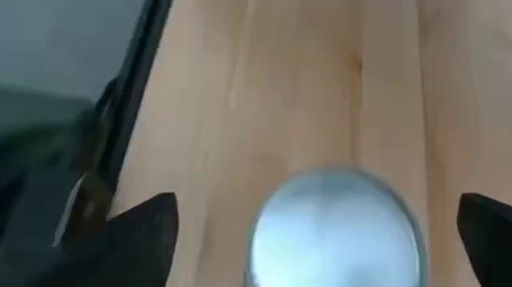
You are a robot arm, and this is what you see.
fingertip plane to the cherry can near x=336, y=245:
31 millimetres.
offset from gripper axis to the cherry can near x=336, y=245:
8 millimetres right / 33 millimetres down.
